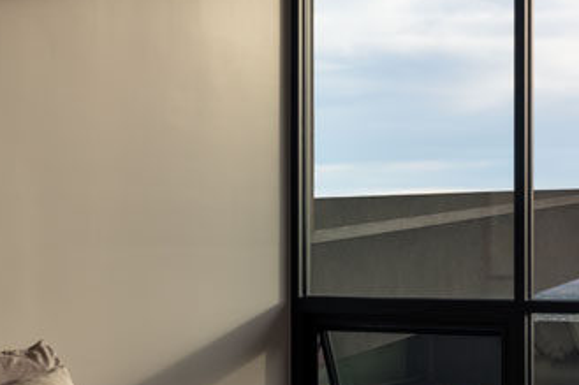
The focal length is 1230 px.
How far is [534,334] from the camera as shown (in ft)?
18.6

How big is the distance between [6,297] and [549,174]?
2.53 meters

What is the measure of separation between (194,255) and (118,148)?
0.67 meters

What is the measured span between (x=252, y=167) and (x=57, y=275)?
141 centimetres

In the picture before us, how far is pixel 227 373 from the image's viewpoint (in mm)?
5830

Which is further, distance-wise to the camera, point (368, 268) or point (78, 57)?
point (368, 268)

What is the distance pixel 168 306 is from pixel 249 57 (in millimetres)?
1345

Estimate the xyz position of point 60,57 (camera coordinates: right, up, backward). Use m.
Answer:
(-0.93, 0.55, -5.03)

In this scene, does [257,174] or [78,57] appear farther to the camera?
[257,174]

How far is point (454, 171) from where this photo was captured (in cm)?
590

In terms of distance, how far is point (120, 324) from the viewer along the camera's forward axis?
524 cm

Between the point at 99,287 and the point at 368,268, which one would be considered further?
the point at 368,268

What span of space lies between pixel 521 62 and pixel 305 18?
1230mm

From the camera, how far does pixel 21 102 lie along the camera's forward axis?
4840 millimetres

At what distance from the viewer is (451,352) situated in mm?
5863

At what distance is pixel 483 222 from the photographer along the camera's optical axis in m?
5.81

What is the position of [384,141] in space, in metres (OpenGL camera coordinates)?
(0.47, 0.25, -6.13)

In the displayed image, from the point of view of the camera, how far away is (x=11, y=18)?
190 inches

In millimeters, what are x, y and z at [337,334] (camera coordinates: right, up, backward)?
(241, -722, -6181)

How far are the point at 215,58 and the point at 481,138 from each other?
1.31 metres

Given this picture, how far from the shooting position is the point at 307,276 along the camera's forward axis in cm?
627
